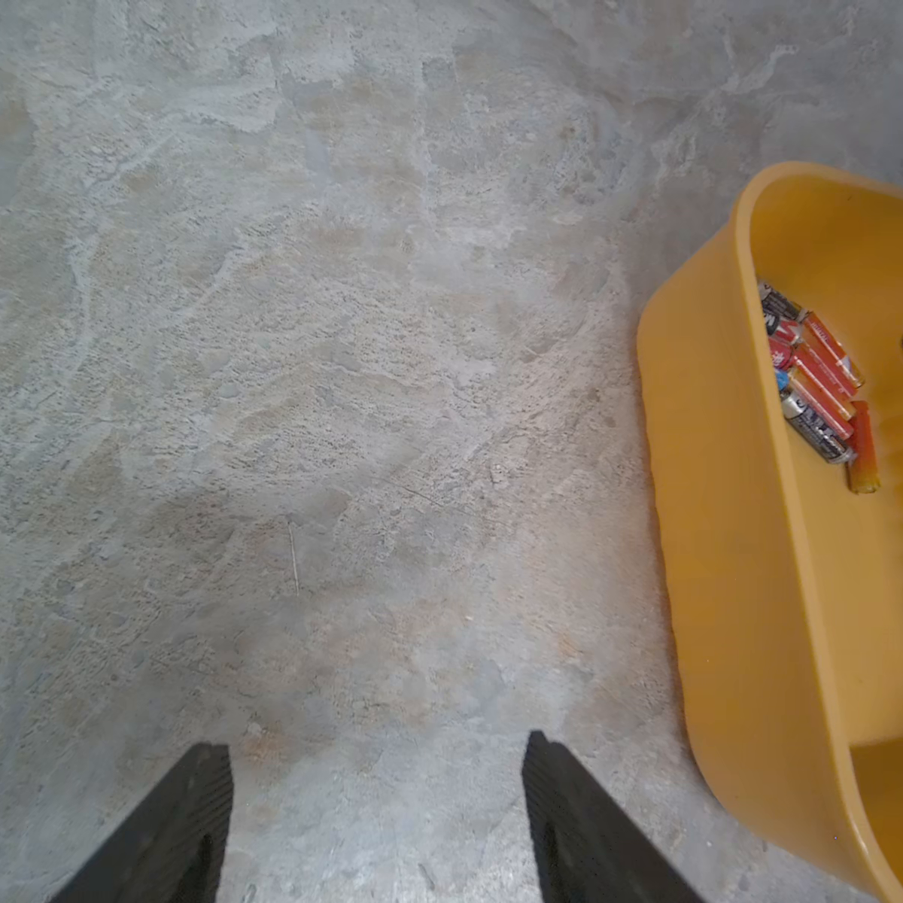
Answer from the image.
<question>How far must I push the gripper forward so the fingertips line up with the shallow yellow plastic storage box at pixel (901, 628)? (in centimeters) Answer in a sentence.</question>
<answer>The approach depth from the fingertips to the shallow yellow plastic storage box at pixel (901, 628) is about 11.3 centimeters.</answer>
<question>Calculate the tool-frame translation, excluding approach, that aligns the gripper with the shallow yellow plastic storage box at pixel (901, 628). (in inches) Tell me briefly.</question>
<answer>Go 9.3 inches right and 3.1 inches down.</answer>
